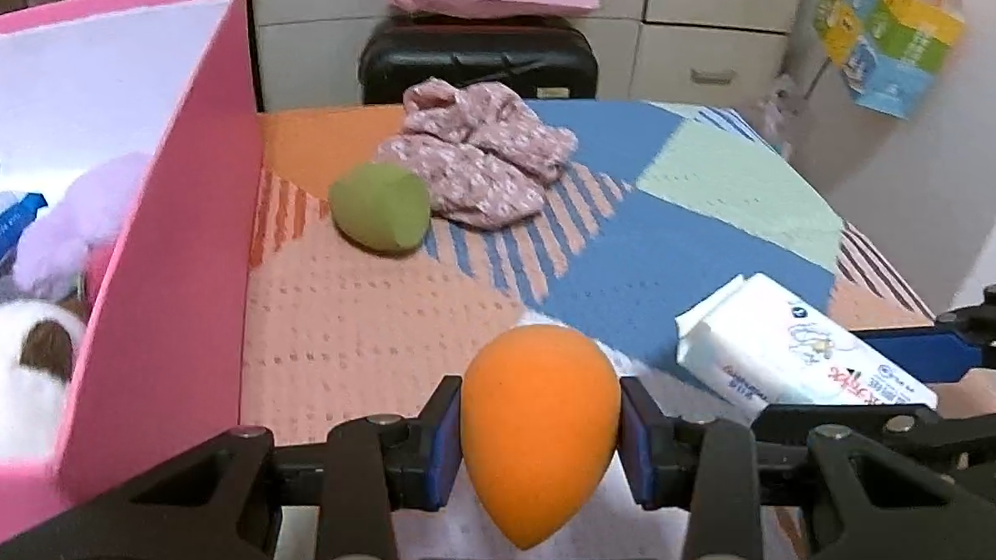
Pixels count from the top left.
Going by the photo, to move the wipe pack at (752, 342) to where the pink box at (53, 91) is, would you go right or left?
[A] left [B] right
Answer: [A] left
Given the wipe pack, is the orange makeup sponge left or right of it in the image?
[A] left [B] right
Answer: [A] left
In image coordinates, must the black suitcase at (539, 57) move up or down to reach the wipe pack?
[A] down [B] up
Answer: [A] down
Where is the black suitcase at (539, 57) relative to the pink box at (53, 91) in the image, left or right?
[A] left [B] right
Answer: [B] right
